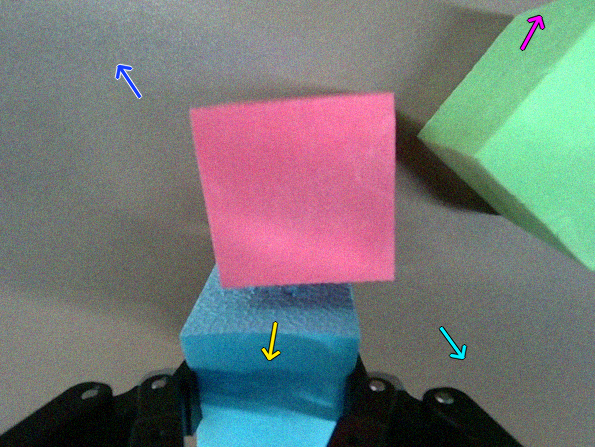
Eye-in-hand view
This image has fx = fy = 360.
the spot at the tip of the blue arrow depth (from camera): 15.7 centimetres
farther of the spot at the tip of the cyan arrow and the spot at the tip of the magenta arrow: the spot at the tip of the cyan arrow
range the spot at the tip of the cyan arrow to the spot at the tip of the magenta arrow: 16.5 centimetres
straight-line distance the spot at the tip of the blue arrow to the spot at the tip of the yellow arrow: 13.8 centimetres
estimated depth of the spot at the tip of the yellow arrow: 12.0 centimetres
